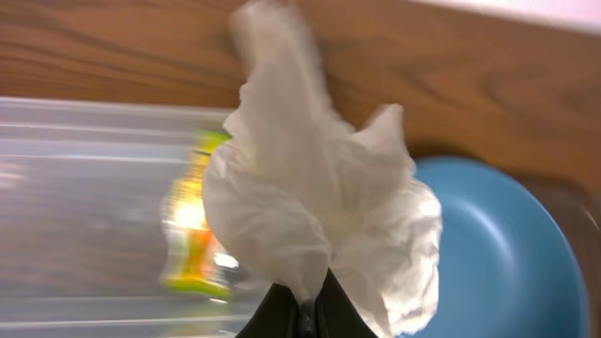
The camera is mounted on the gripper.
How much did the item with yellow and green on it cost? Can't tell from the photo.
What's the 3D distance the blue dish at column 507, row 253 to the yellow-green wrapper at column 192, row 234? 28.3 cm
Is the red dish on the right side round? The dish is blue, not red.
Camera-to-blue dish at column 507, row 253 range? 28.5 cm
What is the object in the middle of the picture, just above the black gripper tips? It is a crumpled white piece of thin material, like a tissue or cloth.
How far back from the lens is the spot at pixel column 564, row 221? 31.0 cm
